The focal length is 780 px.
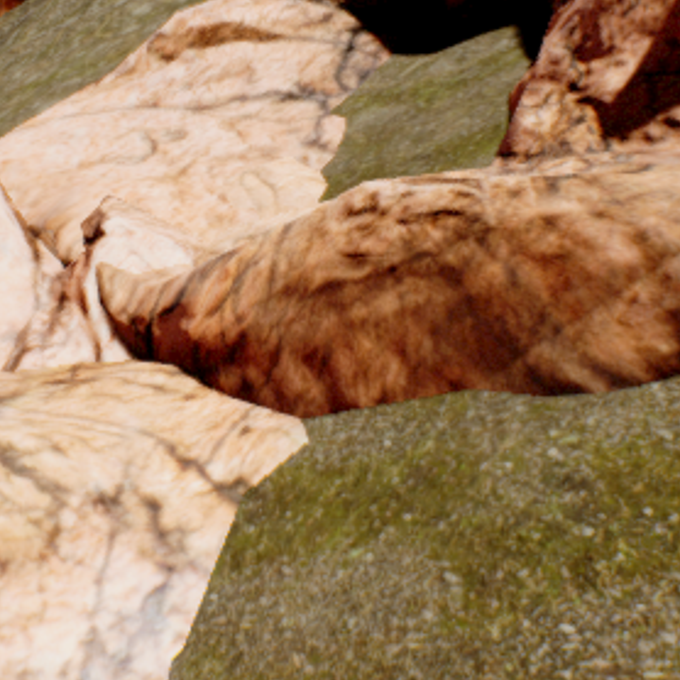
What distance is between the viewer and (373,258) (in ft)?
26.1

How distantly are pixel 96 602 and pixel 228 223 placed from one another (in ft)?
21.3

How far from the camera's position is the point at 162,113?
50.6 ft

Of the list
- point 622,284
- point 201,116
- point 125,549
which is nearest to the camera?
point 622,284

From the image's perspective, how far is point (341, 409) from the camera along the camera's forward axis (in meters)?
8.14

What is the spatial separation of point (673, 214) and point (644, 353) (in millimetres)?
1156

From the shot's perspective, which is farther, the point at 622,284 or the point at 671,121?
the point at 671,121

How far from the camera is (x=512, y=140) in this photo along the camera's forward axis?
32.7 ft

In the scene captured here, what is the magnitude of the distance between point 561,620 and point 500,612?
0.39 metres

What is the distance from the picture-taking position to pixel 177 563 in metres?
7.32

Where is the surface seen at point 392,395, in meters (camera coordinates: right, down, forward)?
(0.44, 0.45, 7.82)

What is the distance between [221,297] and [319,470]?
2.53 meters

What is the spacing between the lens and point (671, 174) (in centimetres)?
712

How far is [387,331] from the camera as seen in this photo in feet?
25.5

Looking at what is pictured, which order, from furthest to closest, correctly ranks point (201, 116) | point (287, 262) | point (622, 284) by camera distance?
point (201, 116)
point (287, 262)
point (622, 284)

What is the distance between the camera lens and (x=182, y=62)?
1688cm

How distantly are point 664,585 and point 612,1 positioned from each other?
7.28 metres

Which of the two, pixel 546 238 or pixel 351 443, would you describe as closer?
pixel 546 238

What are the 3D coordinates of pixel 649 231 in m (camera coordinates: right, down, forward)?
(2.36, -0.91, 6.51)

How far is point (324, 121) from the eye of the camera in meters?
14.7

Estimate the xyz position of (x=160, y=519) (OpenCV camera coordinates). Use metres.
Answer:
(-1.70, 1.60, 7.54)

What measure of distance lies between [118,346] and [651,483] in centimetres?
661

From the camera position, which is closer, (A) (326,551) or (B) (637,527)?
(B) (637,527)
